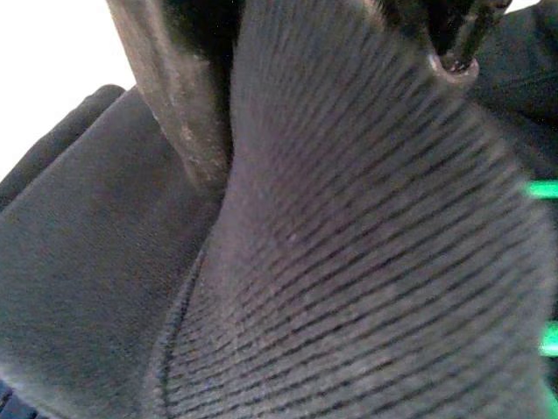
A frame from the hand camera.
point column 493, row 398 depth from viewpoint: 5.4 cm.
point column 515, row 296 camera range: 5.8 cm.
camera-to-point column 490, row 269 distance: 5.8 cm.
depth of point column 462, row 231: 5.9 cm.
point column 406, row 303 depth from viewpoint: 5.8 cm.
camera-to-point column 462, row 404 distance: 5.4 cm.
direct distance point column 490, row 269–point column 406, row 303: 1.5 cm.
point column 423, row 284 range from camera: 5.8 cm.
